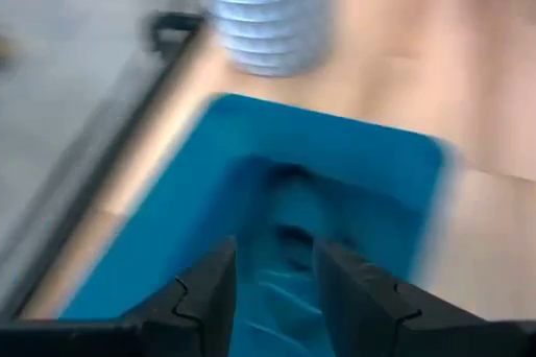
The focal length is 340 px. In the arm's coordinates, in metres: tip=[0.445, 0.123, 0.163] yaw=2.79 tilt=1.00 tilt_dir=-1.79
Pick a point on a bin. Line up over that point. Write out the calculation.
Bin: pixel (326, 209)
Spot straight below the gripper: (302, 349)
Gap right in the picture ~ 0.030 m
Gap up in the picture ~ 0.102 m
Picture right, in the arm's axes = (cos(yaw), sin(yaw)) = (cos(2.79), sin(2.79)) = (-0.939, 0.344)
Picture up, in the arm's axes = (-sin(yaw), cos(yaw)) = (-0.344, -0.939)
Move = gap right * picture right + gap up * picture up = 0.030 * (-0.939, 0.344) + 0.102 * (-0.344, -0.939) = (-0.063, -0.085) m
New position = tip + move = (0.445, 0.123) + (-0.063, -0.085) = (0.382, 0.038) m
Distance to move = sqrt((-0.063)**2 + (-0.085)**2) = 0.106 m
Lined up to begin with (within 0.02 m)? 0.106 >= 0.02, so no
